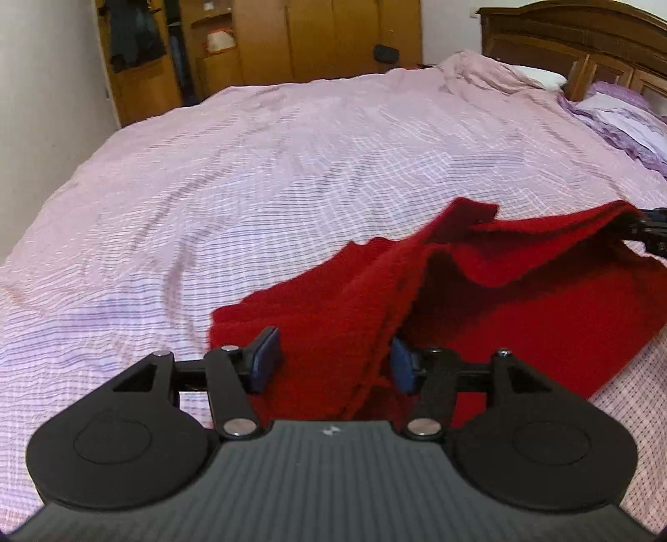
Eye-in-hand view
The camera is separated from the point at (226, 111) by 900 mm.
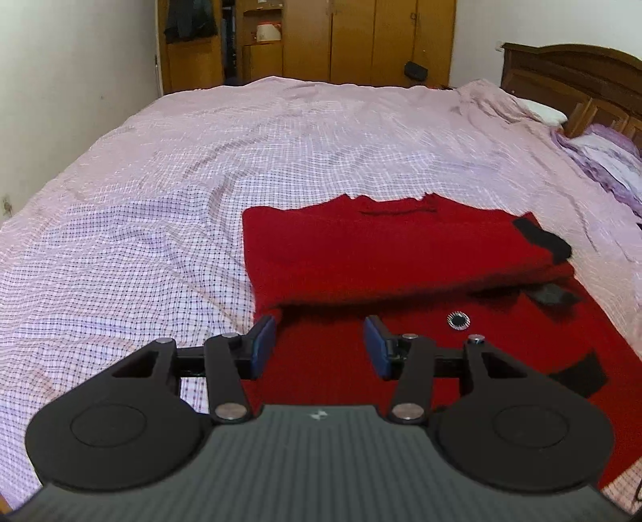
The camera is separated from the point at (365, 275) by 288 mm.
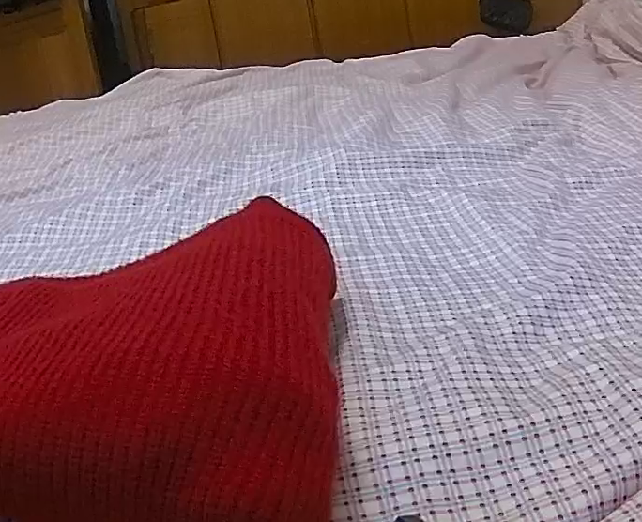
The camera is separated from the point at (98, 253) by 572 mm.
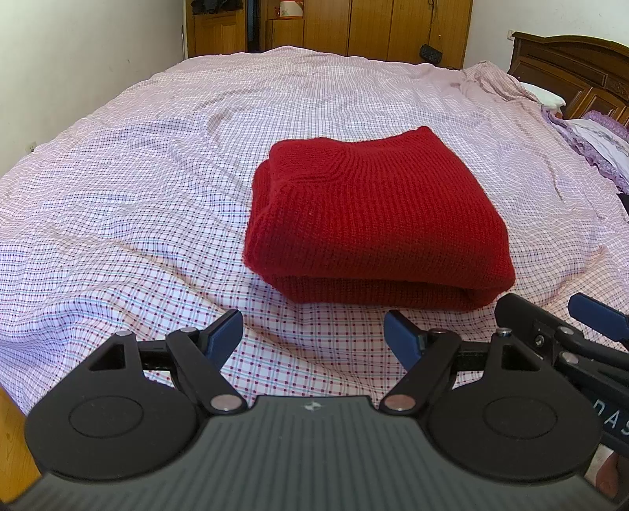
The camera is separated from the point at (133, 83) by 1876 mm.
